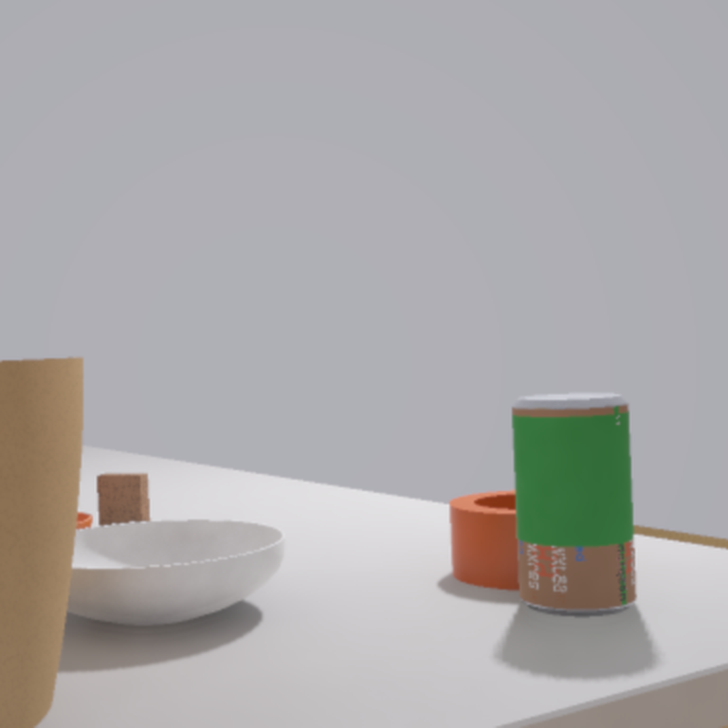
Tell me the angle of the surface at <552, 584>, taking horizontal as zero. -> 90°
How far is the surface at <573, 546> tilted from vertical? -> 0°
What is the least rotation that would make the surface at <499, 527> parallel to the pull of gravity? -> 0°
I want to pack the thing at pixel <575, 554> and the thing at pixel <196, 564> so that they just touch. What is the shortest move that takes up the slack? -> 13.8 cm
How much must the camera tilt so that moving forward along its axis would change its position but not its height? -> 1°
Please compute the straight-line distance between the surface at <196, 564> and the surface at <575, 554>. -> 21.1 cm
